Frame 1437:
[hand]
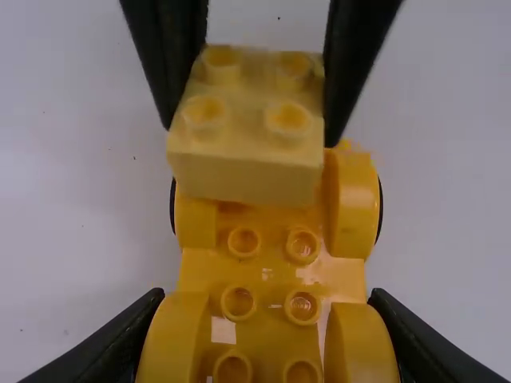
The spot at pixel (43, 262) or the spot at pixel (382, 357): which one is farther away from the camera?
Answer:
The spot at pixel (43, 262).
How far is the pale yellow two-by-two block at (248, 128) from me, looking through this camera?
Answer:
~67 mm.
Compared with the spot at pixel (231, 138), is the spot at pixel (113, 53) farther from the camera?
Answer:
Yes.
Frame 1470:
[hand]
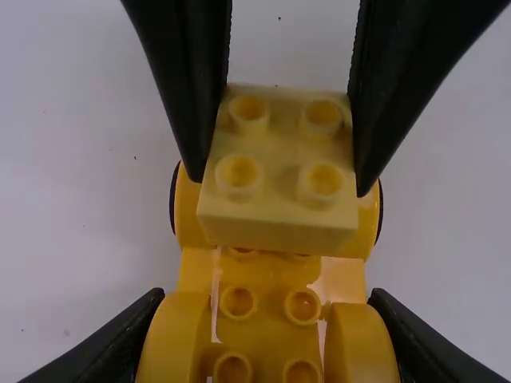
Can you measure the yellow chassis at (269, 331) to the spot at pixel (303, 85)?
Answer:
~101 mm.
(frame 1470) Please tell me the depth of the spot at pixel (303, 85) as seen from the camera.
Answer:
~136 mm.
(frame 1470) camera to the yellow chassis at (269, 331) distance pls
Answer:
~80 mm.
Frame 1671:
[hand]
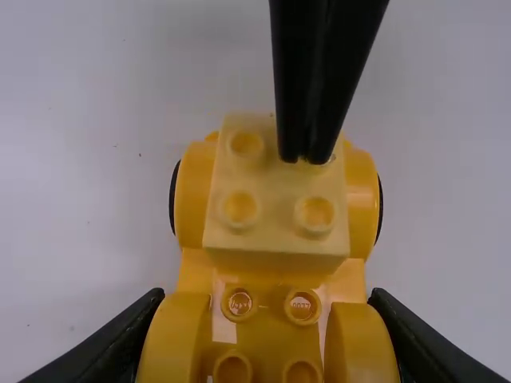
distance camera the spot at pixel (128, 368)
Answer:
~69 mm.
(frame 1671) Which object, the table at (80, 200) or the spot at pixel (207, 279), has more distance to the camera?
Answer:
The table at (80, 200).
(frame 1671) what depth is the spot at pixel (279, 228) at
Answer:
~68 mm.
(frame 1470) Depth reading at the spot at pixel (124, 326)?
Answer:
~69 mm.
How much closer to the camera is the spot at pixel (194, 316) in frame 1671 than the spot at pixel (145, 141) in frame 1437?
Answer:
51 mm.
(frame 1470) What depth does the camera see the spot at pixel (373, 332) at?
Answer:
~71 mm.
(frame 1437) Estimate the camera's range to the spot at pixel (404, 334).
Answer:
~67 mm.
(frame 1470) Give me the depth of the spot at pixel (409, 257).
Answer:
~106 mm.
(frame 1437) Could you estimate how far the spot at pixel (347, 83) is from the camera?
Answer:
~62 mm.
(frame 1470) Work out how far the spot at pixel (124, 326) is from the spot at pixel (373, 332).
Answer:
~56 mm.
